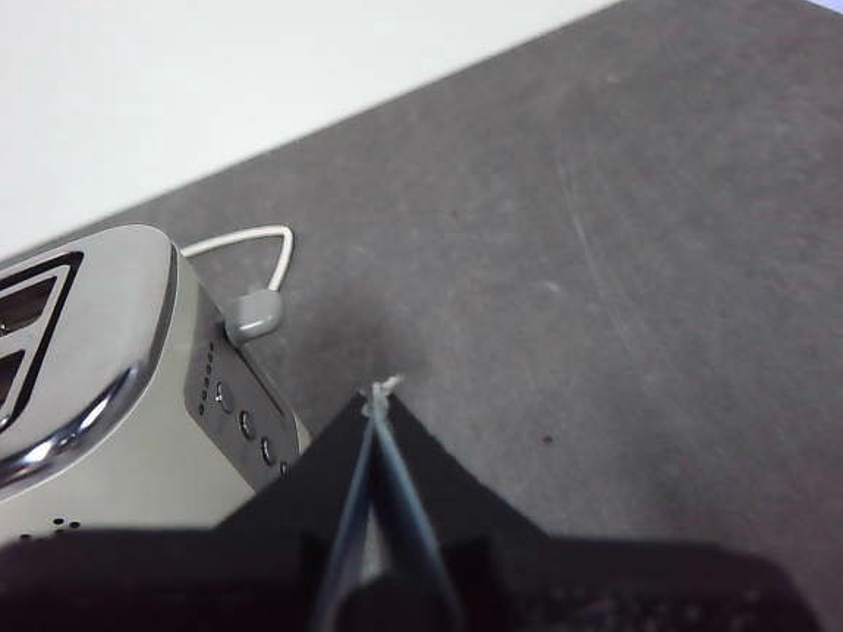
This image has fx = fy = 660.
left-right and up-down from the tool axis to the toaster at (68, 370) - 4.6 inches left, 1.9 inches down
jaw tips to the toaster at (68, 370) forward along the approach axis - 4.0 inches
